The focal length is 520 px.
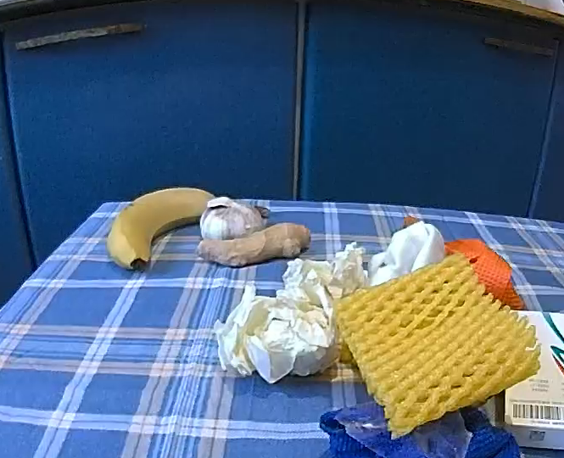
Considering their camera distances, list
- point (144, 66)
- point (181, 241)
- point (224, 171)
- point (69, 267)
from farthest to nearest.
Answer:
1. point (224, 171)
2. point (144, 66)
3. point (181, 241)
4. point (69, 267)

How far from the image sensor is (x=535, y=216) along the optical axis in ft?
3.035

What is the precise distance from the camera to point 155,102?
644mm

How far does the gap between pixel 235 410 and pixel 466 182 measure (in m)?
0.689

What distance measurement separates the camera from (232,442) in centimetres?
24.2

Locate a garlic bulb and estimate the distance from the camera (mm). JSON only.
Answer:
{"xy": [229, 219], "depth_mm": 437}

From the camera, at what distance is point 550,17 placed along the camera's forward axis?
0.747 metres

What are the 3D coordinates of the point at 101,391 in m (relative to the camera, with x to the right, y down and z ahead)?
(-0.104, 0.089, 0.274)

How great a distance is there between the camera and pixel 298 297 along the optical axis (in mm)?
285

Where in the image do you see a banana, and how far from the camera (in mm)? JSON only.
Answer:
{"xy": [153, 219], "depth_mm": 456}

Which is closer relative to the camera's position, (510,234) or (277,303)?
(277,303)

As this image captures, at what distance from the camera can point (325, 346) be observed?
26.3cm

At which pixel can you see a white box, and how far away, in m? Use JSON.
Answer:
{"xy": [551, 380], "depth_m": 0.246}

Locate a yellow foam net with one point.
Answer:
[432, 342]

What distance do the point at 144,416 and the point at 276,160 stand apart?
512 millimetres

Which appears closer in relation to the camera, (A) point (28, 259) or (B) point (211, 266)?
(B) point (211, 266)

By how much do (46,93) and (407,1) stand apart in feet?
1.623

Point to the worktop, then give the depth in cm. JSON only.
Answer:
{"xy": [157, 439], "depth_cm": 24.2}

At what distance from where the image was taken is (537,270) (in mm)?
421

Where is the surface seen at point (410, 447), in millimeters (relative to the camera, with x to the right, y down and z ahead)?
(54, 90, 200)

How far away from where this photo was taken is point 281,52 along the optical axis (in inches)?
26.34

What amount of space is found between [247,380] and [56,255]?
25.0 cm
